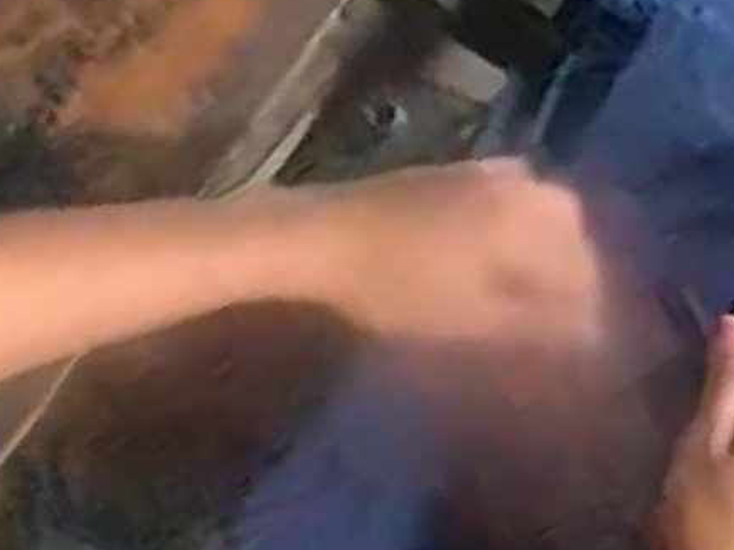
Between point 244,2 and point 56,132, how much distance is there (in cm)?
15.0

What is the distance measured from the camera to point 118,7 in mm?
750

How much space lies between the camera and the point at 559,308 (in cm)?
55.8

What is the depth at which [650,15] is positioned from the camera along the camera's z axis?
66.0cm

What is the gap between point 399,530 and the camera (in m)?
0.669

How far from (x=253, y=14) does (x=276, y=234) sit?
11.65 inches

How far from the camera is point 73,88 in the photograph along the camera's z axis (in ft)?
2.376

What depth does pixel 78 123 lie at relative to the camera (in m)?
0.720

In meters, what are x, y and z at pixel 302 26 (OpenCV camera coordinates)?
(-0.039, -0.148, 0.760)

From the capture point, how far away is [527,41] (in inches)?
27.66

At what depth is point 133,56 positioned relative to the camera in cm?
73.9

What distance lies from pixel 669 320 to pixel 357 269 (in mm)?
182

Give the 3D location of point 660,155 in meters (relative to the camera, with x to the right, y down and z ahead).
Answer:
(0.139, -0.058, 0.639)

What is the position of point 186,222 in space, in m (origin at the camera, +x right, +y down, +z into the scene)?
(-0.072, -0.021, 0.509)

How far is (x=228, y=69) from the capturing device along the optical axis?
744 millimetres
